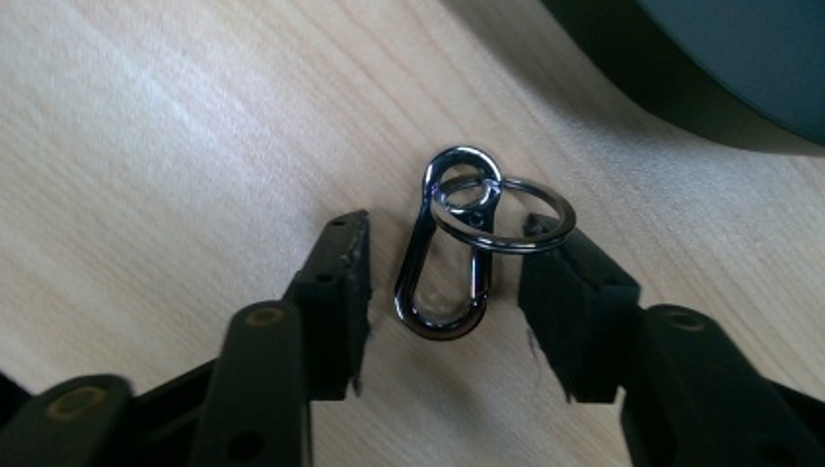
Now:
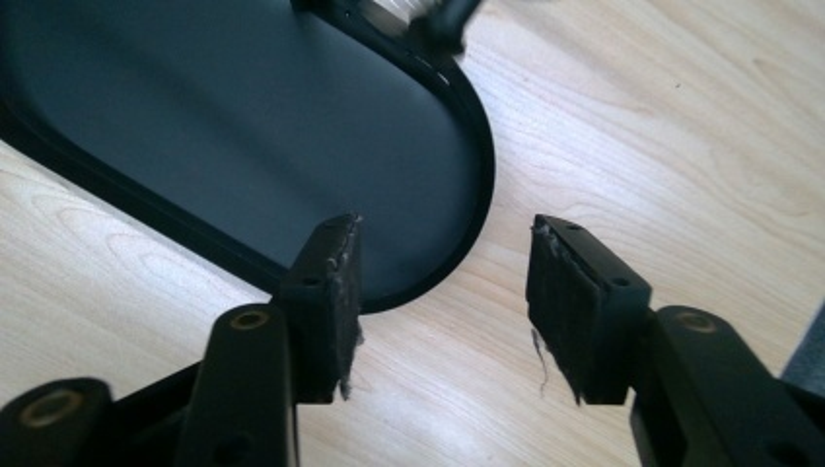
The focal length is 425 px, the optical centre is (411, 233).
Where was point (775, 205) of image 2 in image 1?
out of view
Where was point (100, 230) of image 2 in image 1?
out of view
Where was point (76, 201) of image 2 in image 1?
out of view
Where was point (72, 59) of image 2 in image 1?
out of view
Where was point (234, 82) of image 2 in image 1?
out of view
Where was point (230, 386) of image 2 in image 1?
on the gripper
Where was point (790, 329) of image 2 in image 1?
out of view
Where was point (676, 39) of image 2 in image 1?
out of view
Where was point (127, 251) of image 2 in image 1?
out of view
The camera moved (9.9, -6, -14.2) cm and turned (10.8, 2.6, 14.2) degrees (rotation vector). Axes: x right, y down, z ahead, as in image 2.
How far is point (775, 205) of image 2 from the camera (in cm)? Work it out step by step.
Match in image 1: out of view, so can't triangulate
Depth ~ 27.0 cm
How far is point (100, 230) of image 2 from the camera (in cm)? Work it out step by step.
Match in image 1: out of view, so can't triangulate
Depth ~ 23.7 cm
